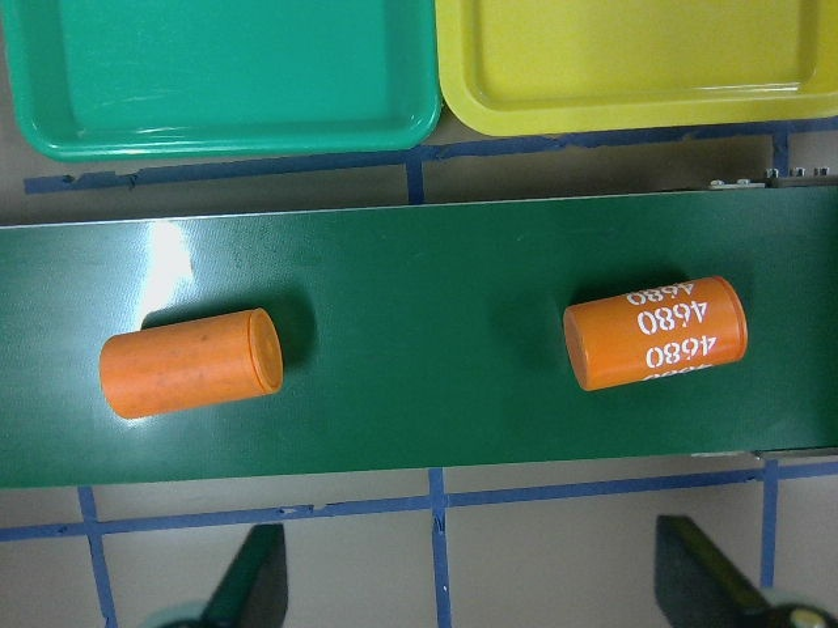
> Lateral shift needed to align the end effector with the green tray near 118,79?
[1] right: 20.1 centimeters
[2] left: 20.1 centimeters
[2] left: 20.1 centimeters
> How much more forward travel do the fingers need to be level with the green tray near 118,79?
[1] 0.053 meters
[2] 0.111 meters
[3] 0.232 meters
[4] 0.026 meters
[3] 0.232 meters
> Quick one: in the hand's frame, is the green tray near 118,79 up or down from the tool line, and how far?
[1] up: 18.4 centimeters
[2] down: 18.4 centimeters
[1] up: 18.4 centimeters
